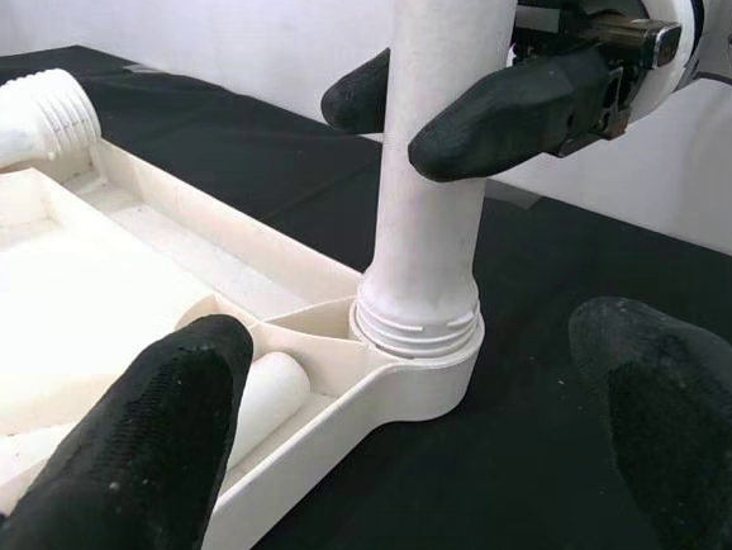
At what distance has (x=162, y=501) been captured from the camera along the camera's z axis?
2.51 inches

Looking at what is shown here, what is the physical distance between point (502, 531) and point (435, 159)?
14.9 centimetres

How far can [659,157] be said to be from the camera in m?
0.376

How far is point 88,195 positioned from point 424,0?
1.095ft

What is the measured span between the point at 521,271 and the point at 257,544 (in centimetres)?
24.0

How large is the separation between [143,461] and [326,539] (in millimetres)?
157

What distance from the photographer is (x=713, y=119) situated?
34.4cm

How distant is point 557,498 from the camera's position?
0.215 m

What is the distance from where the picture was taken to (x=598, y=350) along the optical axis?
0.086m

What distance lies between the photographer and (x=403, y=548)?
7.75 inches

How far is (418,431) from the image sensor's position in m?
0.242

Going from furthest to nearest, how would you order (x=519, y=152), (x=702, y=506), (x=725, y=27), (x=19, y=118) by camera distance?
(x=19, y=118), (x=725, y=27), (x=519, y=152), (x=702, y=506)

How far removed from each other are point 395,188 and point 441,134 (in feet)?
0.178

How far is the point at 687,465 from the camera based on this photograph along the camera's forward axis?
6.7cm

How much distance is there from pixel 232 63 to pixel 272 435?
0.537 m

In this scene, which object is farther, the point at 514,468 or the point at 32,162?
the point at 32,162

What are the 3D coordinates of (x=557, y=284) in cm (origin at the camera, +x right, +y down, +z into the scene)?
(12.9, 0.6, 34.3)

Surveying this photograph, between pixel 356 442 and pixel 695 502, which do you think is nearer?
pixel 695 502

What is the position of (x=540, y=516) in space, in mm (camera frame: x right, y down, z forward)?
(71, 98, 208)

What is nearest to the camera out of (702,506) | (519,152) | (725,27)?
(702,506)

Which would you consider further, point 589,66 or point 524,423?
point 524,423

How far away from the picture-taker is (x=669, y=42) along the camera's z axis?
16.1cm

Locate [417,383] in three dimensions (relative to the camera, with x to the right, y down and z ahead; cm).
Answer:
(2.4, 4.9, 23.6)
